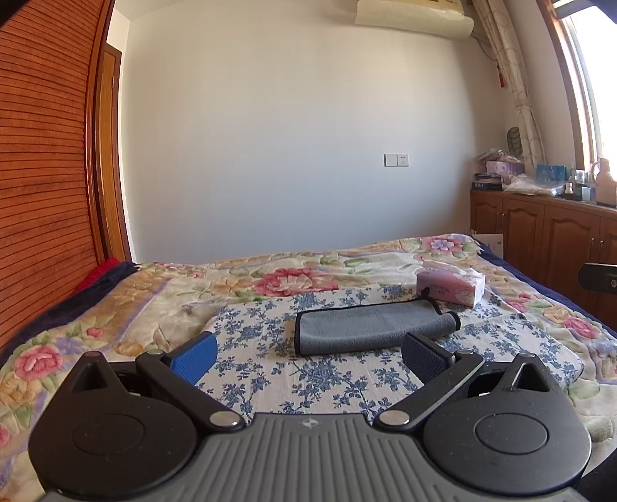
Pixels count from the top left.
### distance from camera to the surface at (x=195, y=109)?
Around 1.61 m.

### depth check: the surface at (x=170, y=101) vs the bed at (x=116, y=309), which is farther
The surface at (x=170, y=101).

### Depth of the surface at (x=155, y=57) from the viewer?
Around 1.45 m.

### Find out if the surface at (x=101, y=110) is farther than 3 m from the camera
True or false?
False.

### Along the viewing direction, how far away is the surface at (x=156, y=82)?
Around 1.52 m.

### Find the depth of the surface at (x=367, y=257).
Around 1.07 m.

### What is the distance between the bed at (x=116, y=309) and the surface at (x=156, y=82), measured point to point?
Around 1.78 m.

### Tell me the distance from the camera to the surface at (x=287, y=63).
Around 1.56 m.

